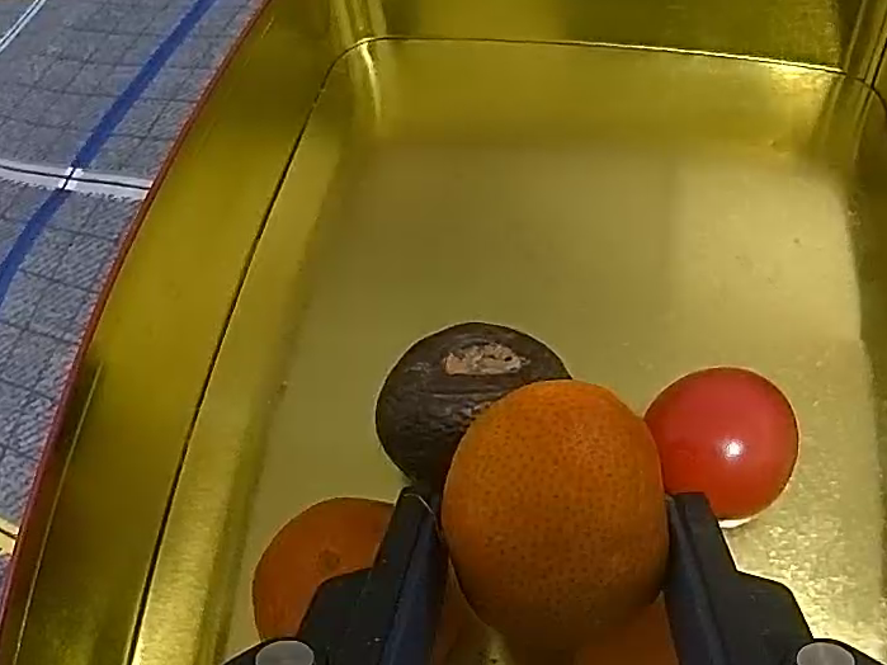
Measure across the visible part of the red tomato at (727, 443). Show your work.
Real size: about 3.0 cm
Opposite edges: (706, 369), (748, 517)
Apparent size = sqrt((748 - 706)^2 + (517 - 369)^2) = 154 px
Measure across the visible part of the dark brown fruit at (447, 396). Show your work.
Real size: about 3.6 cm
Opposite edges: (384, 450), (523, 333)
Apparent size = sqrt((523 - 384)^2 + (450 - 333)^2) = 182 px
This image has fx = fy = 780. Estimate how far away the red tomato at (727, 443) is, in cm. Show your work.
Depth = focal length * real size / apparent size = 780 * 3.0 / 154 = 15.2 cm
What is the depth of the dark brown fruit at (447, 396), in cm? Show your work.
Depth = focal length * real size / apparent size = 780 * 3.6 / 182 = 15.4 cm
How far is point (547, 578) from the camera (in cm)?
10.0
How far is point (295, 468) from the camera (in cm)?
16.6
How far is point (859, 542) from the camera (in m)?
0.154
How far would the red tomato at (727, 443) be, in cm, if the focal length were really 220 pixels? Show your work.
Depth = focal length * real size / apparent size = 220 * 3.0 / 154 = 4.3 cm
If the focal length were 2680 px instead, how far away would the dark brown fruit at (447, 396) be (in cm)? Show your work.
Depth = focal length * real size / apparent size = 2680 * 3.6 / 182 = 53.0 cm
